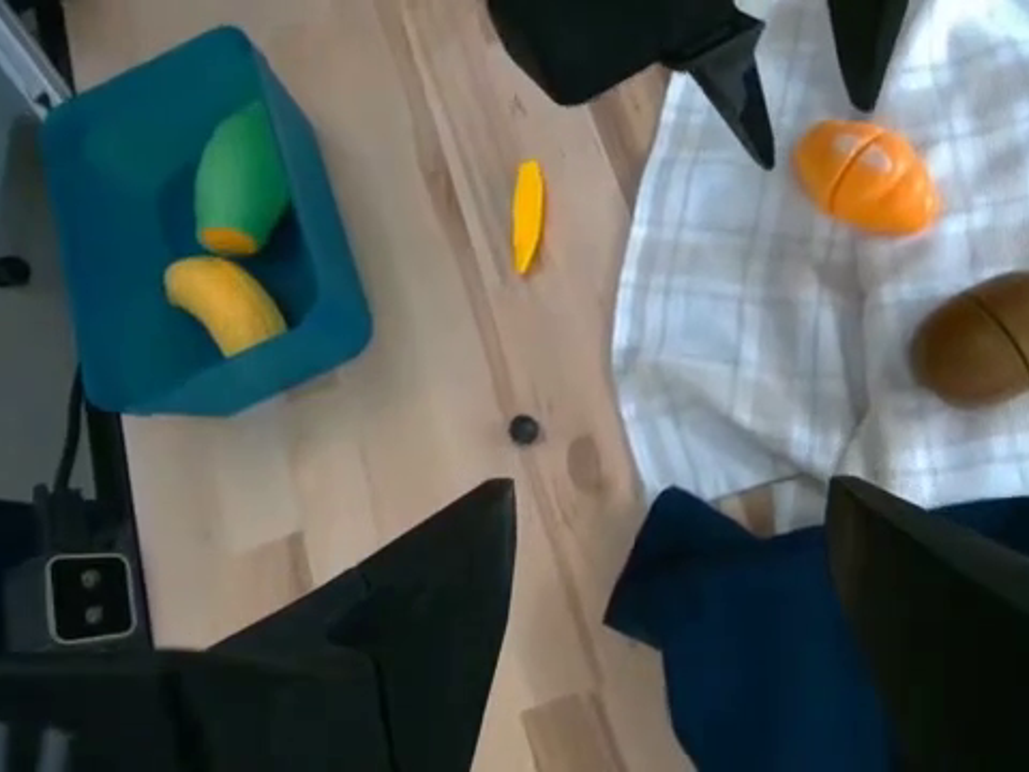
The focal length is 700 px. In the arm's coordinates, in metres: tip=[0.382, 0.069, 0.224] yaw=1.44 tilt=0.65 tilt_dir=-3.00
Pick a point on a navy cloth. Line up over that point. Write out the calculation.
Navy cloth: at (721, 599)
Going straight down, the gripper lands at: (731, 547)
Offset right in the picture ≈ -0.004 m
Offset up in the picture ≈ -0.021 m
Picture right, in the arm's axes = (cos(yaw), sin(yaw)) = (cos(1.44), sin(1.44)) = (0.130, 0.991)
Picture up, in the arm's axes = (-sin(yaw), cos(yaw)) = (-0.991, 0.130)
Move = offset right × picture right + offset up × picture up = -0.004 × (0.130, 0.991) + (-0.021) × (-0.991, 0.130) = (0.020, -0.007) m
Target = tip + move = (0.382, 0.069) + (0.020, -0.007) = (0.402, 0.062) m
Distance to move = √(0.020² + (-0.007)²) = 0.021 m
Lined up before moving (within 0.02 m)? 0.021 ≥ 0.02, so no
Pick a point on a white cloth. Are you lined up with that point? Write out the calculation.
White cloth: at (774, 303)
Going straight down, the gripper lands at: (731, 547)
Offset right in the picture ≈ 0.026 m
Offset up in the picture ≈ 0.120 m
Picture right, in the arm's axes = (cos(yaw), sin(yaw)) = (cos(1.44), sin(1.44)) = (0.130, 0.991)
Picture up, in the arm's axes = (-sin(yaw), cos(yaw)) = (-0.991, 0.130)
Move = offset right × picture right + offset up × picture up = 0.026 × (0.130, 0.991) + 0.120 × (-0.991, 0.130) = (-0.116, 0.041) m
Target = tip + move = (0.382, 0.069) + (-0.116, 0.041) = (0.266, 0.110) m
Distance to move = √((-0.116)² + 0.041²) = 0.123 m
Lined up (within 0.02 m)? 0.123 ≥ 0.02, so no
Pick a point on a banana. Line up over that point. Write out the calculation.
Banana: at (217, 290)
Going straight down, the gripper lands at: (731, 547)
Offset right in the picture ≈ -0.262 m
Offset up in the picture ≈ 0.133 m
Picture right, in the arm's axes = (cos(yaw), sin(yaw)) = (cos(1.44), sin(1.44)) = (0.130, 0.991)
Picture up, in the arm's axes = (-sin(yaw), cos(yaw)) = (-0.991, 0.130)
Move = offset right × picture right + offset up × picture up = -0.262 × (0.130, 0.991) + 0.133 × (-0.991, 0.130) = (-0.166, -0.242) m
Target = tip + move = (0.382, 0.069) + (-0.166, -0.242) = (0.216, -0.173) m
Distance to move = √((-0.166)² + (-0.242)²) = 0.293 m
Lined up before moving (within 0.02 m)? 0.293 ≥ 0.02, so no
